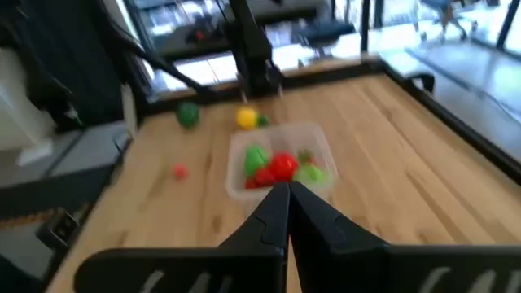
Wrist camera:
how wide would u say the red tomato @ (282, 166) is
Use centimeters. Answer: Somewhere near 4.4 cm.
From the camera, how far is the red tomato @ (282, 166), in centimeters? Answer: 45.0 cm or so.
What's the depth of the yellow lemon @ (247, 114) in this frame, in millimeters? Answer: Roughly 624 mm.
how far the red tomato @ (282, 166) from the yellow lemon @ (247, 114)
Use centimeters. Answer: Close to 21.8 cm.
